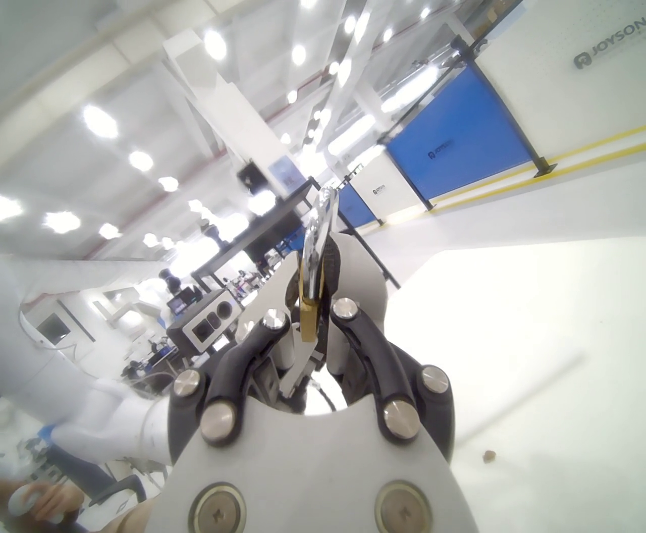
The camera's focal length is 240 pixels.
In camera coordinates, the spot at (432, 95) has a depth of 85.7in.
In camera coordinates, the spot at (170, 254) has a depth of 250.2in.
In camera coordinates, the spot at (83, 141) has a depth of 126.4in.
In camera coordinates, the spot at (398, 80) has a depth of 232.1in.
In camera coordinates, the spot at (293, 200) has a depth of 52.6in.
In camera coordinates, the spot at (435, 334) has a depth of 16.8in.
